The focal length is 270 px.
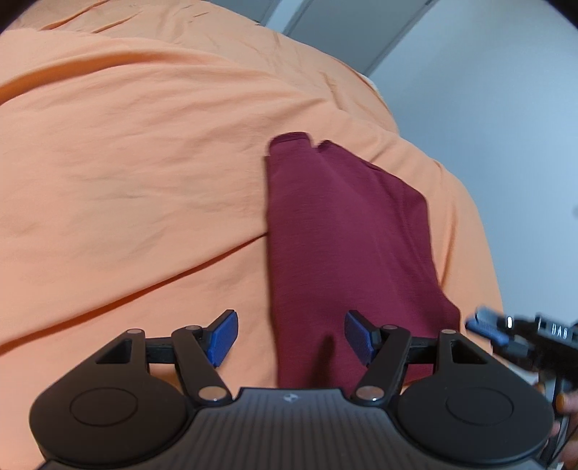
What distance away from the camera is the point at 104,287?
136mm

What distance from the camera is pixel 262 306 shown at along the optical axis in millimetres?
197

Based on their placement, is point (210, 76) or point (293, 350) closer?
point (293, 350)

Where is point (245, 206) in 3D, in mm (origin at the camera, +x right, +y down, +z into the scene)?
(-45, -40, 230)

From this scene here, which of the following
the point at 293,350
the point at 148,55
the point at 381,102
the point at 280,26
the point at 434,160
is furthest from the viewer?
the point at 280,26

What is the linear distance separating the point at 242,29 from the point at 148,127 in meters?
0.908

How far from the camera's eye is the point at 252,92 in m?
0.311

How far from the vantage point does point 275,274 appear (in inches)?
7.95

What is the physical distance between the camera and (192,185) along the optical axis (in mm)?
211

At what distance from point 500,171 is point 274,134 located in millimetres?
1537

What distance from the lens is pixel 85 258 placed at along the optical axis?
0.138m

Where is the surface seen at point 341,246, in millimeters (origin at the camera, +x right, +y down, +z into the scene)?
(35, -4, 202)

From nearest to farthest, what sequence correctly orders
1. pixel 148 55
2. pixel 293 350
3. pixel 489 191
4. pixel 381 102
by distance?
pixel 293 350, pixel 148 55, pixel 381 102, pixel 489 191

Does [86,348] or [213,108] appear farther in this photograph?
[213,108]

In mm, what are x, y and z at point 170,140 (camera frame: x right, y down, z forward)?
(-120, -105, 218)

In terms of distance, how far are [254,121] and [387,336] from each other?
0.283 m

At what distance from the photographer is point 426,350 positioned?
3.47 inches

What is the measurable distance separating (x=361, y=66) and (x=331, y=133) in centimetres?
236.6

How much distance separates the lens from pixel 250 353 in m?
0.174

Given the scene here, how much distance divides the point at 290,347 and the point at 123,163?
20.0cm

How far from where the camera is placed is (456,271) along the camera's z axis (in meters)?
0.373

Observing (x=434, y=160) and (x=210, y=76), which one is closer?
(x=210, y=76)

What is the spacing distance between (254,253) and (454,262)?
0.334m
